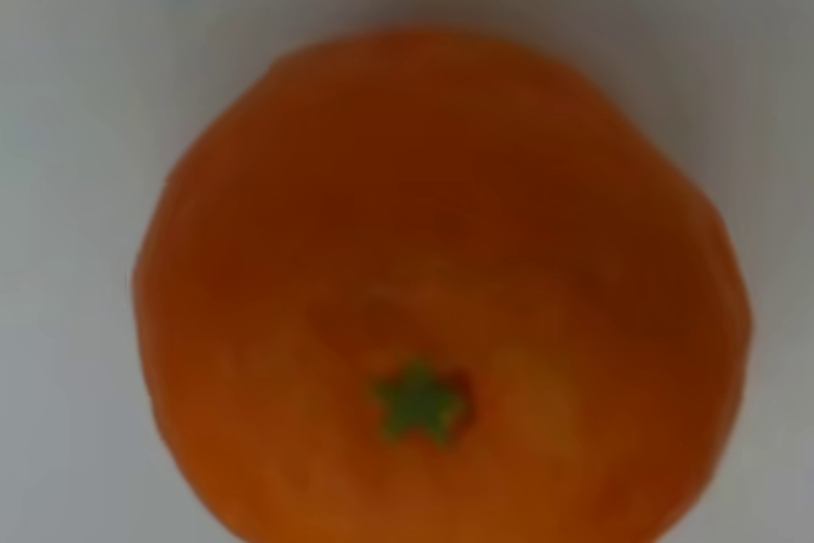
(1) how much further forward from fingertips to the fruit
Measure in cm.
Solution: The forward distance from the fingertips along the tool axis to the fruit is 2.4 cm.
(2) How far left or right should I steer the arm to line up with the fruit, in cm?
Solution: The left/right displacement of the fruit relative to the tool tip is 1.4 cm to the right.
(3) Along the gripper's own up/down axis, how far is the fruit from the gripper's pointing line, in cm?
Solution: The vertical component of the fruit's offset from the gripper axis, in the wrist image, is 0.6 cm up.
